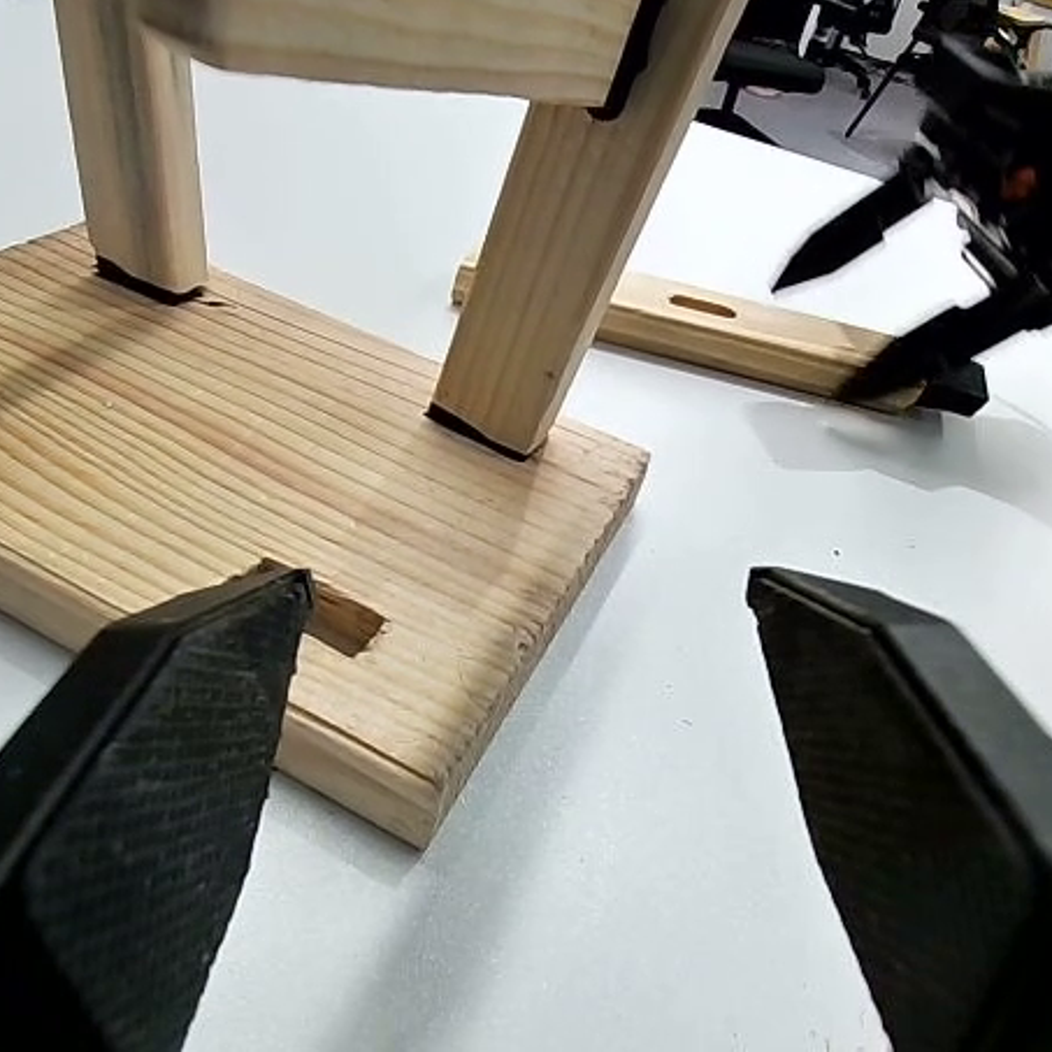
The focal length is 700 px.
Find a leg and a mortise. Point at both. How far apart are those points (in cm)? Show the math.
Leg: at (584, 182), depth ~ 18.3 cm
Mortise: at (340, 623), depth ~ 17.2 cm
Offset in the image plane ~ 12.9 cm
Depth offset = 18.3 - 17.2 = 1.1 cm
Distance = sqrt(offset in the image plane**2 + depth offset**2) = sqrt(12.9**2 + 1.1**2) = 12.9 cm
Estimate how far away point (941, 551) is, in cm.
26.8
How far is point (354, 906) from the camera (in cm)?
14.9
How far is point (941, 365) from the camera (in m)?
0.31
